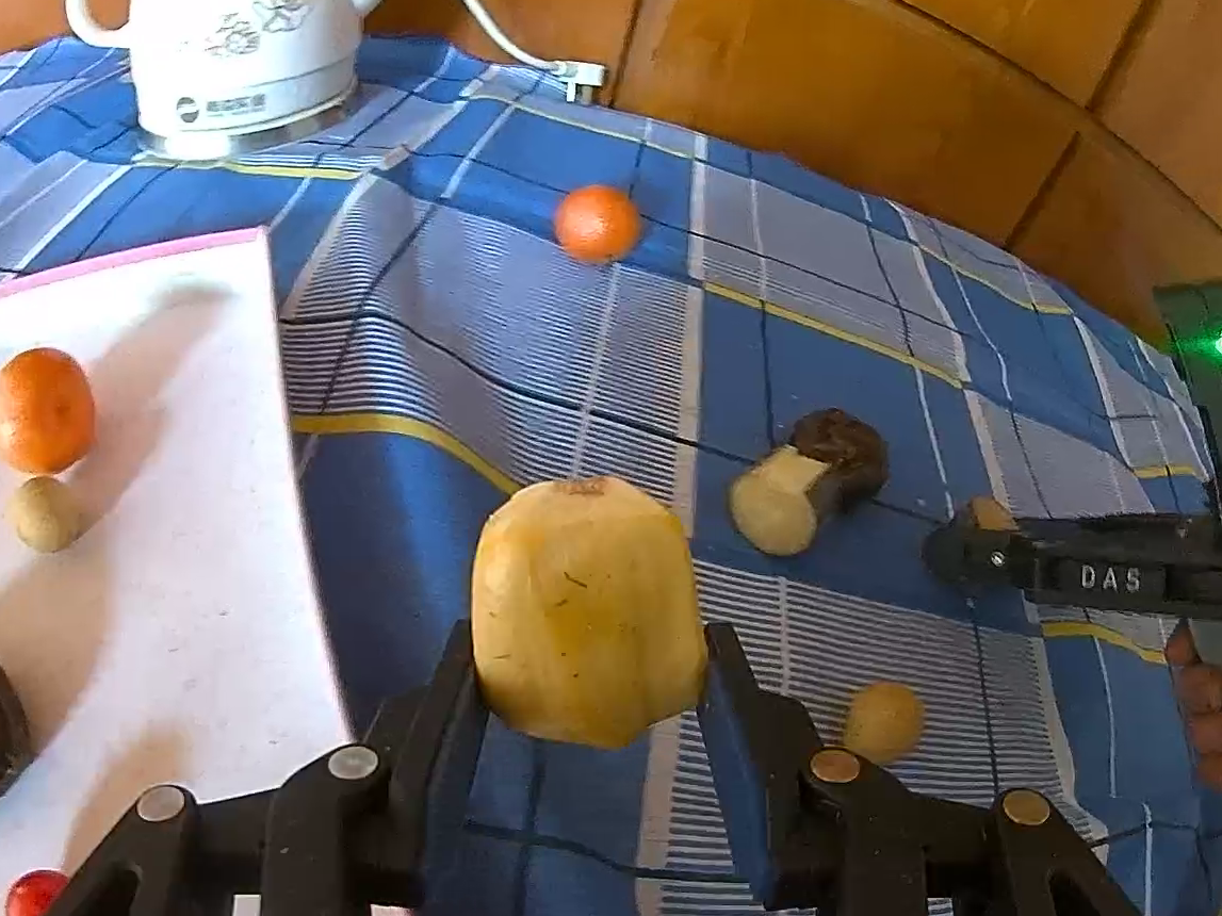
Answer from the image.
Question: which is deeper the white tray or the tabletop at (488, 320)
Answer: The tabletop is deeper.

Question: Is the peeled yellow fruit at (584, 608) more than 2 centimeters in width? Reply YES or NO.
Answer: YES

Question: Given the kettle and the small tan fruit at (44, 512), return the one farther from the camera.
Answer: The kettle is further away.

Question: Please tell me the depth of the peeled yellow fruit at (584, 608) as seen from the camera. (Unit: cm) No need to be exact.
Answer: Its depth is about 10 centimeters.

